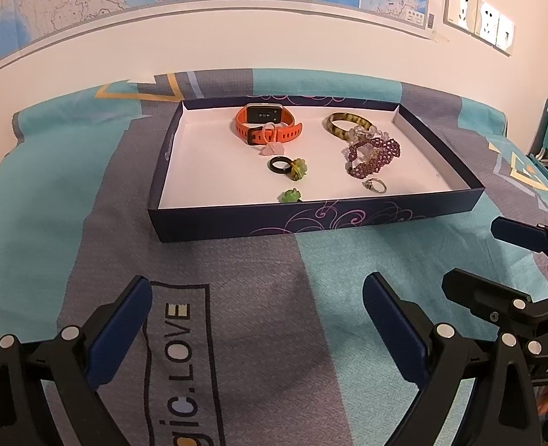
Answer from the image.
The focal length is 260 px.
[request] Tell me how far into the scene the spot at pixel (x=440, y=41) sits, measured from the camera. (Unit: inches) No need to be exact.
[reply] 13
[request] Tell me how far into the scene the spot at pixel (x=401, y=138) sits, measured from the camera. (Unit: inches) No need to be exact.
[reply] 12
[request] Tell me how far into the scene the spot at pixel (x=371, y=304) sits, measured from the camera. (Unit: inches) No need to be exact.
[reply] 4
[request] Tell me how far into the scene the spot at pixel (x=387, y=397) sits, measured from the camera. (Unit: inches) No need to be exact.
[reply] 4
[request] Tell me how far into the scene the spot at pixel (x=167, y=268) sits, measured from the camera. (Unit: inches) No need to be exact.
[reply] 6
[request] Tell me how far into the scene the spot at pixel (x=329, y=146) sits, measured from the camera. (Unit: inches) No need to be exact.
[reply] 11
